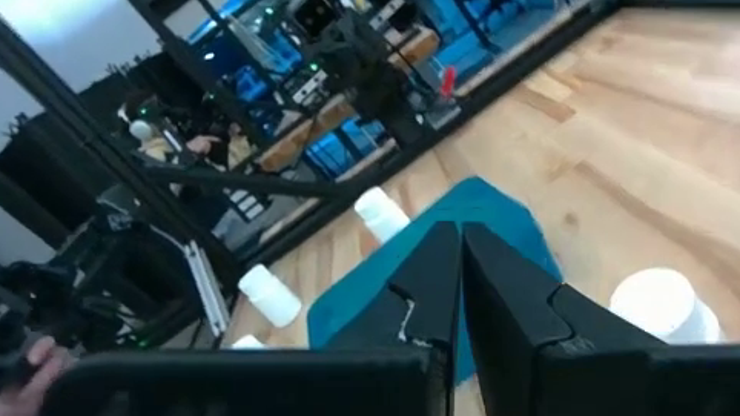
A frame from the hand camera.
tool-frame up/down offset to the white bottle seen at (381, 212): 7.1 in down.
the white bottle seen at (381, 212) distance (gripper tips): 16.9 in.
